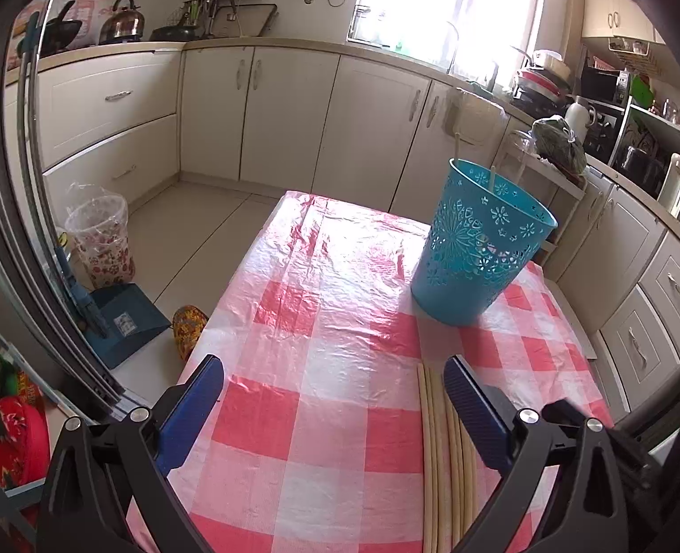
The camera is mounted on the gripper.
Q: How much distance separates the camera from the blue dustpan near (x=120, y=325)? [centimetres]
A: 58.4
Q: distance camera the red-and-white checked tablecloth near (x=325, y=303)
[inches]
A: 10.9
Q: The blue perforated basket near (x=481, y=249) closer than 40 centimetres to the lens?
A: Yes
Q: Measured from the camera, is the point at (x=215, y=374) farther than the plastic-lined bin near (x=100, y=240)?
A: No
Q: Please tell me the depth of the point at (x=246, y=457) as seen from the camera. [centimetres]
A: 14.6
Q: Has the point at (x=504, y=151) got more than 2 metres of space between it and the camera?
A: No
